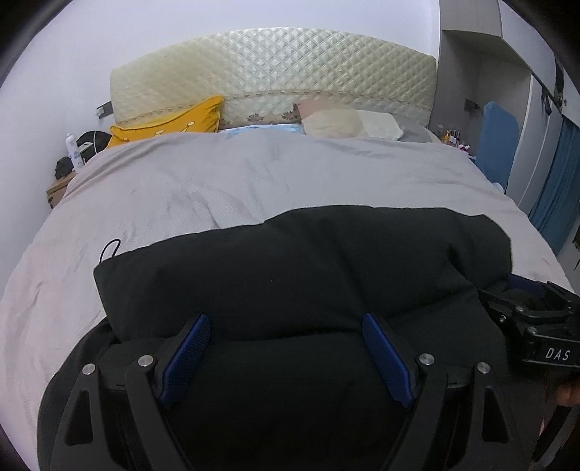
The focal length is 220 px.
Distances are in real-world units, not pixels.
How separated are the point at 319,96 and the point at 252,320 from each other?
1075mm

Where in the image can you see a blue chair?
[497,145]

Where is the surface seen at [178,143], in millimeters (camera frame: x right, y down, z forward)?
(-373, -372, 626)

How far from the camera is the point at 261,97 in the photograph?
84.4 cm

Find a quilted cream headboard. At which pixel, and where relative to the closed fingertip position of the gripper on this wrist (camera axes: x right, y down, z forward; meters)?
[276, 83], offset (-0.055, -0.806, 0.673)

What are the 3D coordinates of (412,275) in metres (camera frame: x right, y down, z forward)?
(0.077, 0.014, 0.122)

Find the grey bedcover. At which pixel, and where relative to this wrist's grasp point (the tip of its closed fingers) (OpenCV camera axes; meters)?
(225, 181), offset (-0.140, -0.192, 0.335)

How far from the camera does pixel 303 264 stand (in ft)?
0.405

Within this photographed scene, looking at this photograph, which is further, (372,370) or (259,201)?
(259,201)

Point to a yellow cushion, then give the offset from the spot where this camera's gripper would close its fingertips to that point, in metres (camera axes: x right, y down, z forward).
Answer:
[170,123], offset (-0.511, -0.597, 0.623)

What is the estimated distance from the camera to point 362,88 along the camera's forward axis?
0.813 m

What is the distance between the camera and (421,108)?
34.01 inches

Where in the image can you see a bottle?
[74, 152]

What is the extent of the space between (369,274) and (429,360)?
0.064m

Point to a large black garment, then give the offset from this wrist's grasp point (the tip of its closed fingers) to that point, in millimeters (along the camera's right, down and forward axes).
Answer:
(297, 268), offset (6, -26, -8)

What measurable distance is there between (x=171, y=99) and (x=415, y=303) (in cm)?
119.6

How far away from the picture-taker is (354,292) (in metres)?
0.120

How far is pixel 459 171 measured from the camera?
542 mm

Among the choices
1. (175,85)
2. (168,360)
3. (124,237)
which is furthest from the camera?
(175,85)

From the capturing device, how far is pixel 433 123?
3.071 feet

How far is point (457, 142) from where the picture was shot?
3.173 ft

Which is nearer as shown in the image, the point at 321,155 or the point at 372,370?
the point at 372,370

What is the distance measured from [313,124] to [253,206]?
1.793ft
